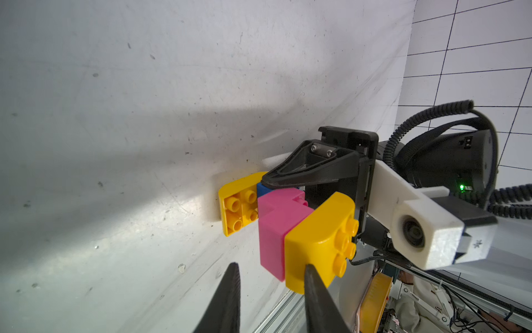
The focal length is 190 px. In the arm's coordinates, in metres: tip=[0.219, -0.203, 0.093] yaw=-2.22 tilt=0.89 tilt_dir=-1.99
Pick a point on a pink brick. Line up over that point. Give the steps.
Pink brick: at (273, 231)
Spot straight below the gripper: (198, 218)
Offset right in the picture ≈ 0.009 m
Offset up in the picture ≈ 0.015 m (measured in the arm's xy plane; from this camera angle, the point appears below the landing spot)
Picture right, in the arm's axes = (cos(yaw), sin(yaw)) = (cos(-2.22), sin(-2.22)) = (-0.605, -0.797)
Picture up, in the arm's axes = (-sin(yaw), cos(yaw)) = (0.797, -0.605)
Move = offset right × picture right + offset up × picture up = 0.009 × (-0.605, -0.797) + 0.015 × (0.797, -0.605) = (0.007, -0.016) m
Target = tip + move = (0.219, -0.203) + (0.007, -0.016) = (0.226, -0.219) m
Length of the move = √(0.007² + (-0.016)²) = 0.017 m
Already lined up (within 0.02 m)? 0.017 < 0.02, so yes
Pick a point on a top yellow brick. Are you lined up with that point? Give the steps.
Top yellow brick: at (319, 244)
Spot straight below the gripper: (198, 218)
Offset right in the picture ≈ 0.013 m
Offset up in the picture ≈ 0.016 m (measured in the arm's xy plane; from this camera angle, the point appears below the landing spot)
Picture right, in the arm's axes = (cos(yaw), sin(yaw)) = (cos(-2.22), sin(-2.22)) = (-0.605, -0.797)
Picture up, in the arm's axes = (-sin(yaw), cos(yaw)) = (0.797, -0.605)
Move = offset right × picture right + offset up × picture up = 0.013 × (-0.605, -0.797) + 0.016 × (0.797, -0.605) = (0.005, -0.020) m
Target = tip + move = (0.219, -0.203) + (0.005, -0.020) = (0.224, -0.223) m
Length of the move = √(0.005² + (-0.020)²) = 0.021 m
Lined up (within 0.02 m)? 0.021 ≥ 0.02, so no
